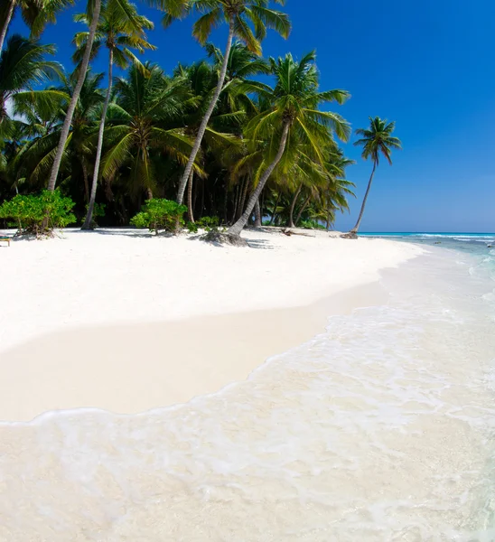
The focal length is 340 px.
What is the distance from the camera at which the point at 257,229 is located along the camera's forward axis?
76.9ft

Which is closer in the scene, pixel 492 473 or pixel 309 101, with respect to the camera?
pixel 492 473

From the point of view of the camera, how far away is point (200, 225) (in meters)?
15.2

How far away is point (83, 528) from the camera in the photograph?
1.80 m

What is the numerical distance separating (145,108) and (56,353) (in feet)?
58.1

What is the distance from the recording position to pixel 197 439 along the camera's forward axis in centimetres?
256

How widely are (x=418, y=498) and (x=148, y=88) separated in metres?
21.0

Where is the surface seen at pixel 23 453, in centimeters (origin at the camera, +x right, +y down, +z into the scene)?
(-153, 124, 234)

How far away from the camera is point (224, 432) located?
2652 millimetres

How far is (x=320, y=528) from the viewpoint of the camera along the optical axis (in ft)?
5.94

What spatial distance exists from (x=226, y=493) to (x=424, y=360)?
3020mm

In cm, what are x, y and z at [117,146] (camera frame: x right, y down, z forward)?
(-627, -601, 1659)

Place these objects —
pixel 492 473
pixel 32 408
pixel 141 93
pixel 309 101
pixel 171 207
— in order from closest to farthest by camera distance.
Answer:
pixel 492 473
pixel 32 408
pixel 171 207
pixel 309 101
pixel 141 93

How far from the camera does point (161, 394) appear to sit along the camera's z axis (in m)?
3.18

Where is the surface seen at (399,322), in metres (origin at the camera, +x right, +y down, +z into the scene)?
(2.50, 0.84, 5.63)

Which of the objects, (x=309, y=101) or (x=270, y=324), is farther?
(x=309, y=101)

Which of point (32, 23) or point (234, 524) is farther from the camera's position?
point (32, 23)

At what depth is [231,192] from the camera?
29.9m

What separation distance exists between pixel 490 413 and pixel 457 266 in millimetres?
13089

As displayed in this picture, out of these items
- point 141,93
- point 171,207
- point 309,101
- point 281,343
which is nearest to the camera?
point 281,343

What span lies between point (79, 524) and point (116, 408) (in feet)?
3.70

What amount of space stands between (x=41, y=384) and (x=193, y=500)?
6.83 ft

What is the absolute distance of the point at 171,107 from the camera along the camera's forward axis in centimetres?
1767
